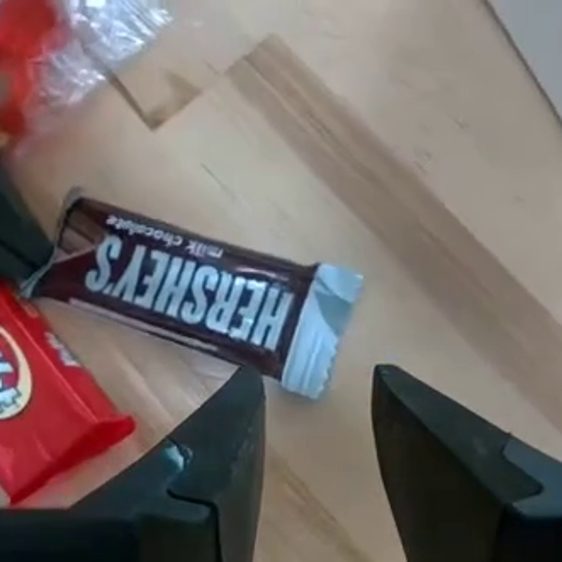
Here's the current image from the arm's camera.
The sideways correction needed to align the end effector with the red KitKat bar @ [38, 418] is 68 mm to the left.
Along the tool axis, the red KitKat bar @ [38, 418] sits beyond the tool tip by 18 mm.
